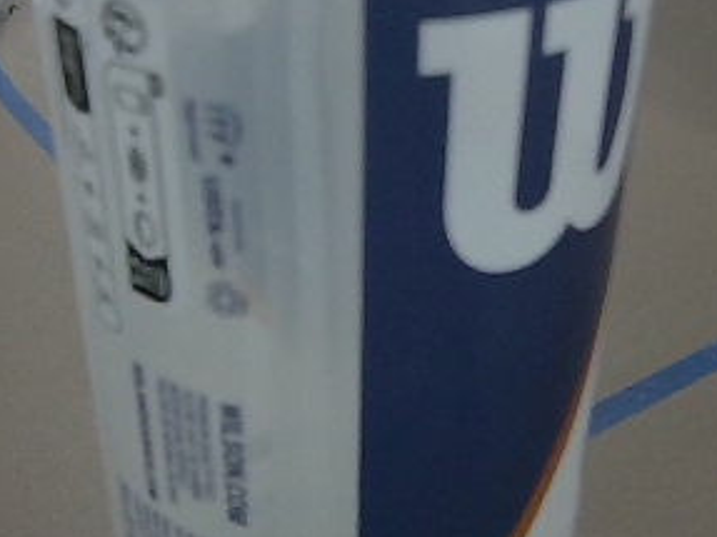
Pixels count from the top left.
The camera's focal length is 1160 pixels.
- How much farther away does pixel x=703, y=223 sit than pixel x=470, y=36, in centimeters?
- ~32.8 centimeters
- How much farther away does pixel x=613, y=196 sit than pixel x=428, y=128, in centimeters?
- ~2.6 centimeters
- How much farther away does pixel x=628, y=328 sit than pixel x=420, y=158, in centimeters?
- ~26.9 centimeters
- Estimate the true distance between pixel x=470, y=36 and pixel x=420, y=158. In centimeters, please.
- ~1.3 centimeters
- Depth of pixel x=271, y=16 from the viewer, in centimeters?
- ~10.5 centimeters
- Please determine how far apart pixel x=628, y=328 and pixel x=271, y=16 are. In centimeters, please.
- ~29.8 centimeters
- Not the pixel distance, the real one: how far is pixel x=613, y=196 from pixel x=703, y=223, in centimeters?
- ~31.4 centimeters
